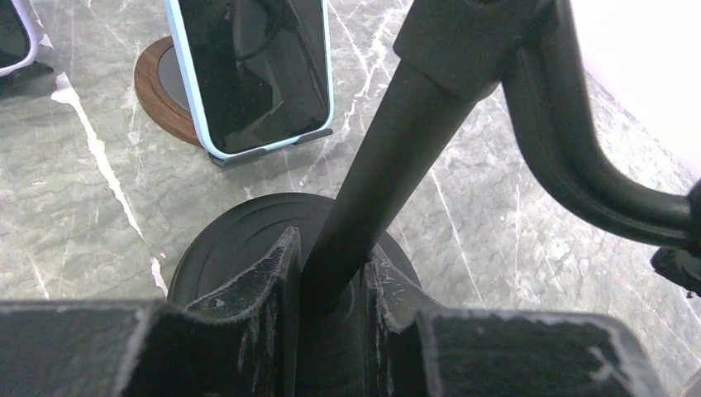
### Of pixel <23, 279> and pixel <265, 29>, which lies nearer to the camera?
pixel <23, 279>

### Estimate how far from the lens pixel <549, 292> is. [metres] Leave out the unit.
0.229

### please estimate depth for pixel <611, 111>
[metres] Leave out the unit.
0.434

